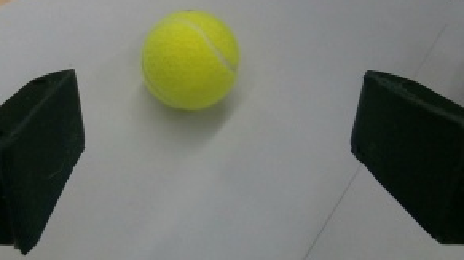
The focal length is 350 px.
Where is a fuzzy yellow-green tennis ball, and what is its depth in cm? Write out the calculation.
Location: (190, 51)
Opposite edges: (190, 11), (190, 109)
Span in pixels = 109 - 11 = 98 px
Real span ~ 6.2 cm
Depth = focal length * real span / span in pixels = 350 * 6.2 / 98 = 22.1 cm
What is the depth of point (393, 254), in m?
0.217
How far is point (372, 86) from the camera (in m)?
0.092
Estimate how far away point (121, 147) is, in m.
0.230
